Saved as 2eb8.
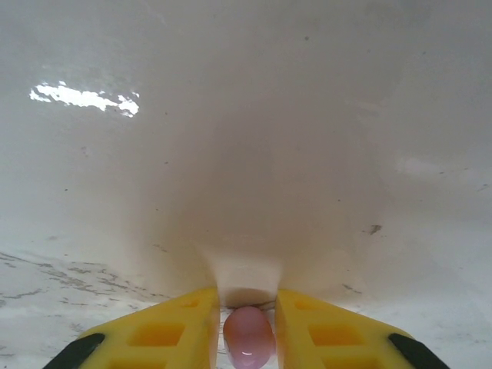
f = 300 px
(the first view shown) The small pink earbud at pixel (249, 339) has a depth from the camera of 8.9 cm.
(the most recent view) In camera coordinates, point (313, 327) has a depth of 6.8 cm.
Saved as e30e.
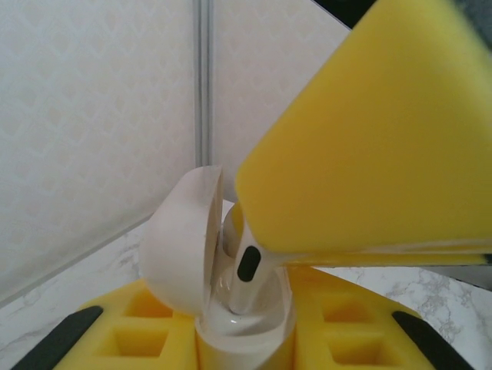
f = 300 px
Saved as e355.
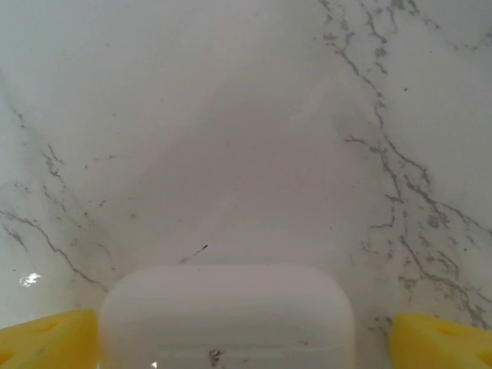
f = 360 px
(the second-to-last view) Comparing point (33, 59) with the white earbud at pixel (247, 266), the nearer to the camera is the white earbud at pixel (247, 266).
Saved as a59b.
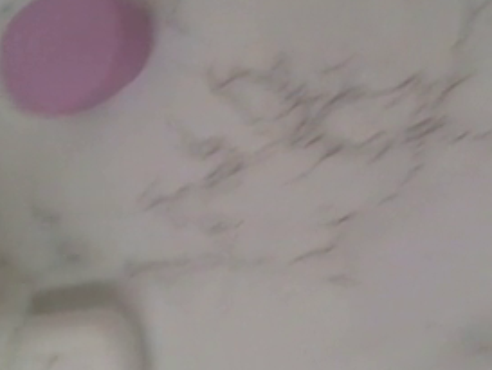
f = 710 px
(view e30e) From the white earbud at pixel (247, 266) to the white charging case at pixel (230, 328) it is 1.7 cm.
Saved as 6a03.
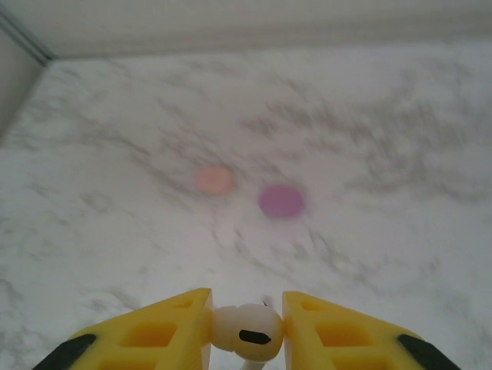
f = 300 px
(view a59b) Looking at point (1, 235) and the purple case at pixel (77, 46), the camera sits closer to the purple case at pixel (77, 46).
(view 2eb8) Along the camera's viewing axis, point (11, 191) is 6.7 cm out.
